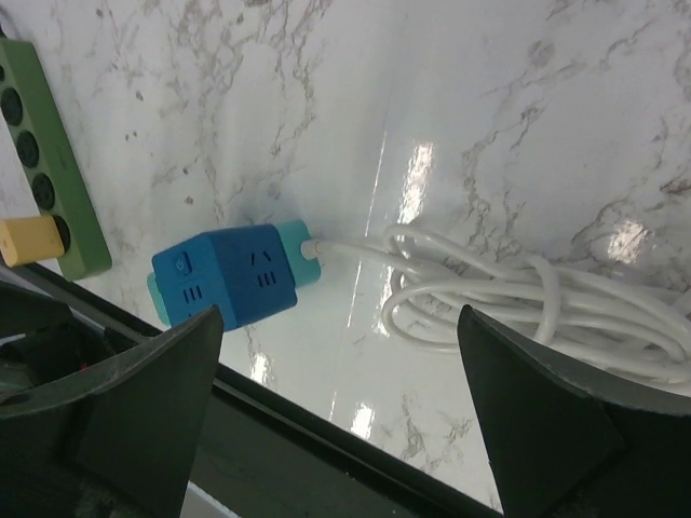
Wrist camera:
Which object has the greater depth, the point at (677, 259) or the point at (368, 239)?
the point at (368, 239)
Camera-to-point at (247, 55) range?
309 mm
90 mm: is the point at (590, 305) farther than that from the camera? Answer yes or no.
yes
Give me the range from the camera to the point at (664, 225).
210 mm
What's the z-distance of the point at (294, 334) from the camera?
338 mm
